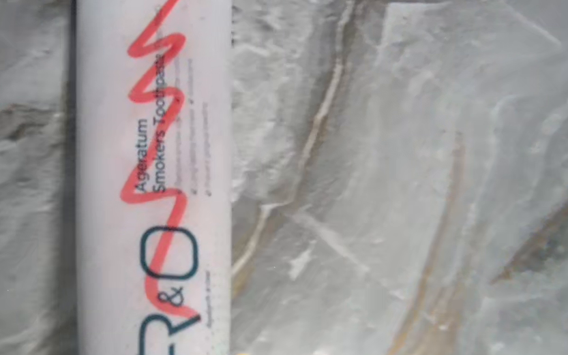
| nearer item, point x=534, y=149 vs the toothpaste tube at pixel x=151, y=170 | The toothpaste tube at pixel x=151, y=170. |
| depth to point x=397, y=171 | 15.0 cm. |
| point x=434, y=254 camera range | 14.5 cm. |
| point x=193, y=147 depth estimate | 10.6 cm. |
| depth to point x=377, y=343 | 12.9 cm. |
